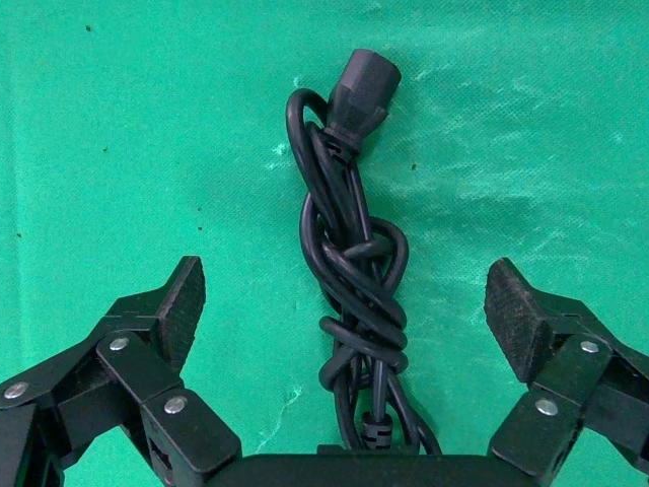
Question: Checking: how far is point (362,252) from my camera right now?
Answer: 15.1 cm

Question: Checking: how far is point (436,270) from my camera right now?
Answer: 17.4 cm

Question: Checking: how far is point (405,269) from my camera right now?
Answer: 15.9 cm

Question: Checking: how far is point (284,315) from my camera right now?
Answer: 18.6 cm

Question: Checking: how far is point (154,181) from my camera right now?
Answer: 18.6 cm

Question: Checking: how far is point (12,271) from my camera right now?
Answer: 20.3 cm

